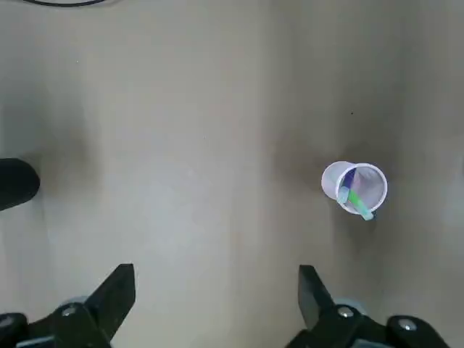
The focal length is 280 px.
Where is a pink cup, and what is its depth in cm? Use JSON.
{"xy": [333, 178], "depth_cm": 51.2}
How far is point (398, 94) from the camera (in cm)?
55.5
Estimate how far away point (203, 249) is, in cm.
60.3
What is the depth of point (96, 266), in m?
0.61
